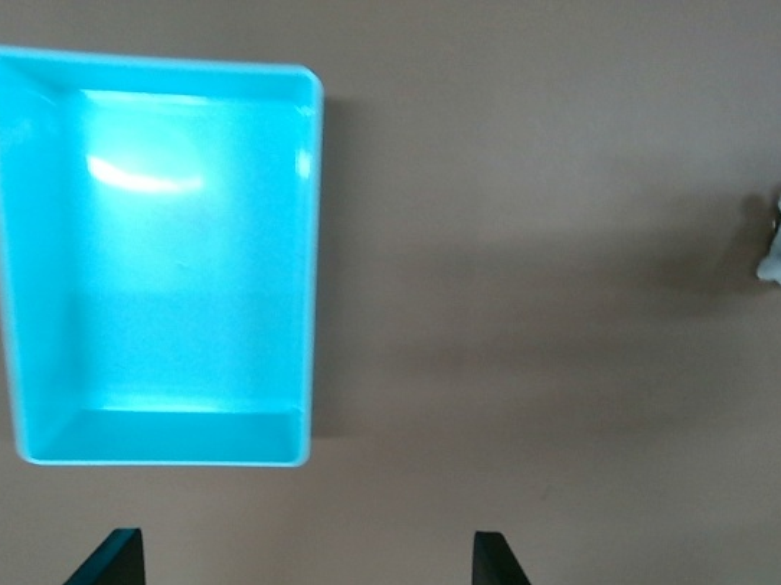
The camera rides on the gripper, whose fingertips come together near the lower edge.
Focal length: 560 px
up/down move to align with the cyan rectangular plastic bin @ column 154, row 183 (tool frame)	up 0.186 meters
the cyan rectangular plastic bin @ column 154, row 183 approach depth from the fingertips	0.367 meters
